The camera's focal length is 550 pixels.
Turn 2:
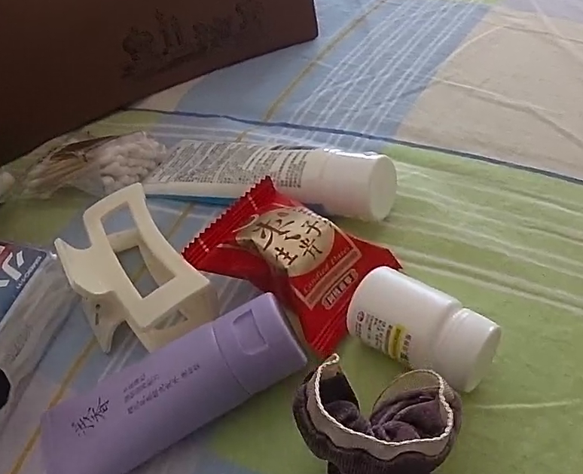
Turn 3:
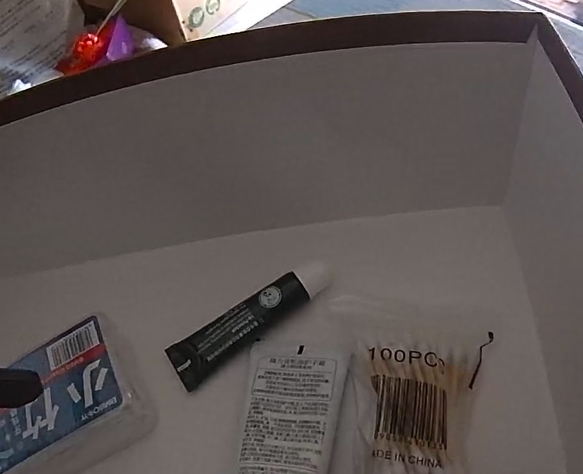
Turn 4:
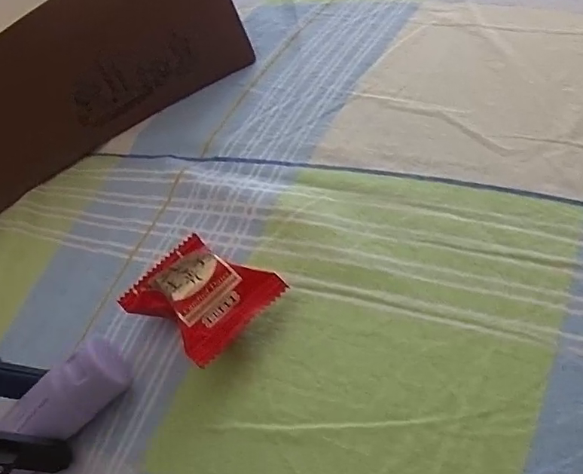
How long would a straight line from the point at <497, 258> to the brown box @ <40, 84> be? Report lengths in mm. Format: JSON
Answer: {"value_mm": 316}
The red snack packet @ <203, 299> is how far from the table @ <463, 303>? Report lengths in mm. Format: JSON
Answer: {"value_mm": 109}
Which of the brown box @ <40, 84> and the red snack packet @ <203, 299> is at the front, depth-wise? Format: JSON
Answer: {"value": "red snack packet"}
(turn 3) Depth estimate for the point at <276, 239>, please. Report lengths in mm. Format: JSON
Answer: {"value_mm": 287}
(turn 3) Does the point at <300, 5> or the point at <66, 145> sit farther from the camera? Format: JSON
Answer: {"value": "point at <300, 5>"}
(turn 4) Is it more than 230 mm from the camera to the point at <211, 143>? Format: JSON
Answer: {"value": true}
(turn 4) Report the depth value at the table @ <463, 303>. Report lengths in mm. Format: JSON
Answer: {"value_mm": 222}
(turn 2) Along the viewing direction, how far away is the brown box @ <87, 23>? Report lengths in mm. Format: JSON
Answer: {"value_mm": 332}
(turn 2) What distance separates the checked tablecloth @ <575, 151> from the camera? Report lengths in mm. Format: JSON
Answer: {"value_mm": 264}
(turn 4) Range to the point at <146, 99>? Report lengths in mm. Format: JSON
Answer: {"value_mm": 397}
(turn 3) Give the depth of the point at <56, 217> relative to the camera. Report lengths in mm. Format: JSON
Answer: {"value_mm": 271}
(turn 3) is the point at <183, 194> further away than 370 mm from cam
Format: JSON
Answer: {"value": false}
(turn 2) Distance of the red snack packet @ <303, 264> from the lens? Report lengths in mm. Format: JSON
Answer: {"value_mm": 206}
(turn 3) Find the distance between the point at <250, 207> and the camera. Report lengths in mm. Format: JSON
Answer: {"value_mm": 276}
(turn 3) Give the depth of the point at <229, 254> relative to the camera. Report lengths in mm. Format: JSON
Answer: {"value_mm": 287}
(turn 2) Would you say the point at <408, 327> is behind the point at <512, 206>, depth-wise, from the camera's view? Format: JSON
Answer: {"value": false}
